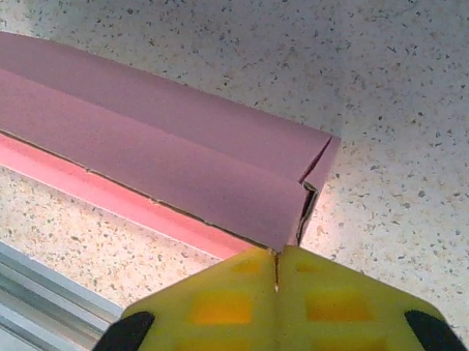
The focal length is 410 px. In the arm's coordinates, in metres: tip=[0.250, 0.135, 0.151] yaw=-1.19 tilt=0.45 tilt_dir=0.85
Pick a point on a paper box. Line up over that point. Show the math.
Paper box: pixel (124, 134)
Going straight down, the gripper lands at: (329, 161)
Offset right in the image ≈ -0.052 m
Offset up in the image ≈ 0.027 m
Image right, in the arm's axes = (cos(yaw), sin(yaw)) = (cos(-1.19), sin(-1.19)) = (0.372, -0.928)
Image up, in the arm's axes = (-sin(yaw), cos(yaw)) = (0.928, 0.372)
Move = offset right × image right + offset up × image up = -0.052 × (0.372, -0.928) + 0.027 × (0.928, 0.372) = (0.006, 0.058) m
Goal = tip + move = (0.250, 0.135) + (0.006, 0.058) = (0.256, 0.193) m
Length of the move = √(0.006² + 0.058²) = 0.058 m
Lined up to begin with (within 0.02 m)? 0.058 ≥ 0.02, so no
